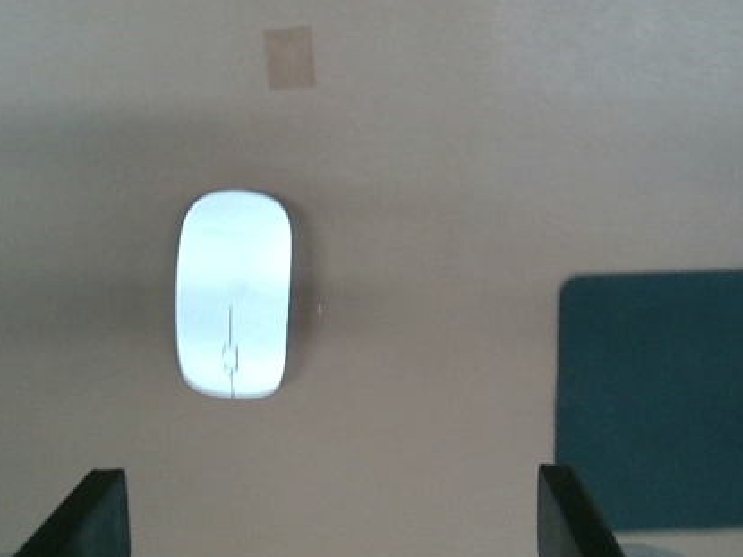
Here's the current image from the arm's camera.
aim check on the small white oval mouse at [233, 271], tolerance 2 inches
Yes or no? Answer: no
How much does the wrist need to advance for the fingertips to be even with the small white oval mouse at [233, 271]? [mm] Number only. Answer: 208
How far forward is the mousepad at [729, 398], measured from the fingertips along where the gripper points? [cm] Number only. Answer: 23.2
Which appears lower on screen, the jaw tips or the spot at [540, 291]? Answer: the jaw tips
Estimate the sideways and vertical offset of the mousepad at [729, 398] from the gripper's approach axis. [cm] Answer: right 21.3, down 6.4
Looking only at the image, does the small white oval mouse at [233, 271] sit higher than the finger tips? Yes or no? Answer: yes
